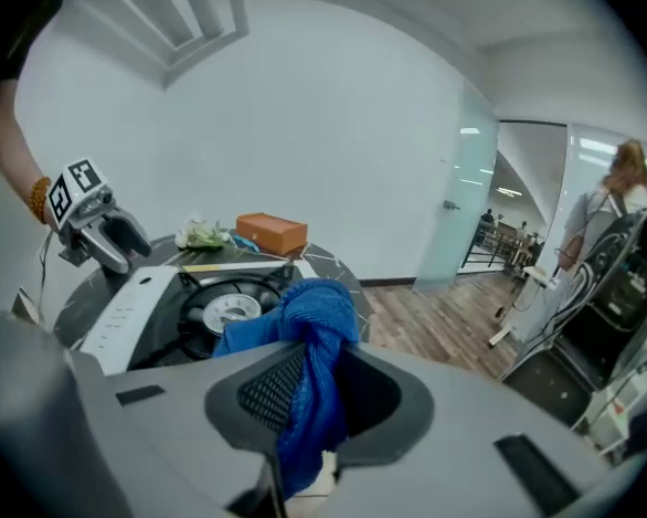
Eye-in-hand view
Prompt: Please tell me the depth of the spot at <245, 114> as seen from the camera.
Response: Around 0.78 m.

Prompt: Please tell me the depth of the spot at <343, 175> as seen from the camera.
Response: Around 1.13 m.

Prompt: Please tell me the depth of the spot at <456, 296> as seen from the camera.
Response: Around 1.78 m.

Prompt: Please tell me the depth of the spot at <426, 158> as seen from the camera.
Response: Around 1.21 m.

Prompt: Please tell me the depth of the spot at <232, 122> as seen from the camera.
Response: Around 0.78 m.

Prompt: Please tell me the depth of the spot at <378, 319> as seen from the camera.
Response: Around 1.32 m.

Prompt: dist the spot at <426, 158> to the spot at <413, 261>?
Response: Around 1.03 m.

